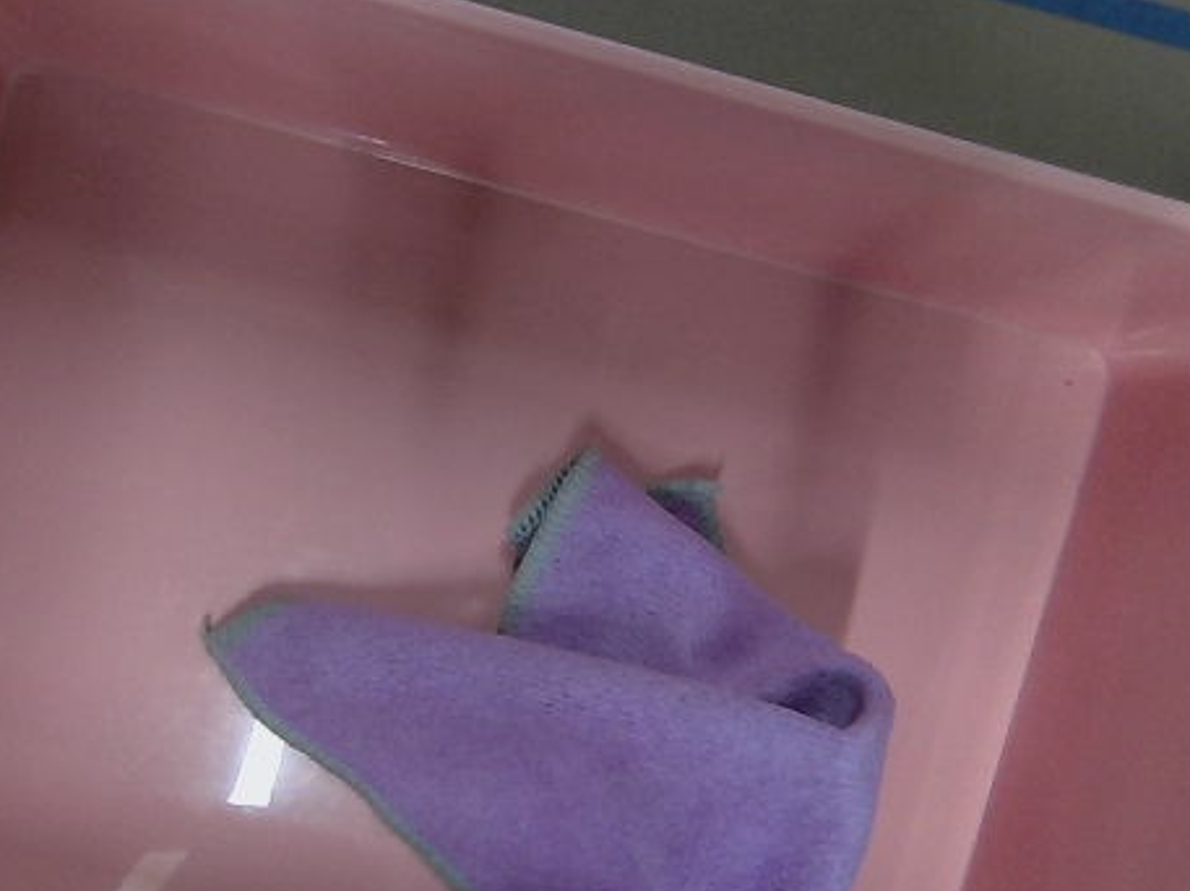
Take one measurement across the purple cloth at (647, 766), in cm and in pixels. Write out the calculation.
Actual size ~ 12.4 cm
Edge pixels: (434, 863), (870, 666)
Size in pixels = sqrt((870 - 434)**2 + (863 - 666)**2) = 478 px
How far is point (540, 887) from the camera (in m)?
0.310
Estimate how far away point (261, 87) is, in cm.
28.5
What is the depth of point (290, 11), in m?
0.230
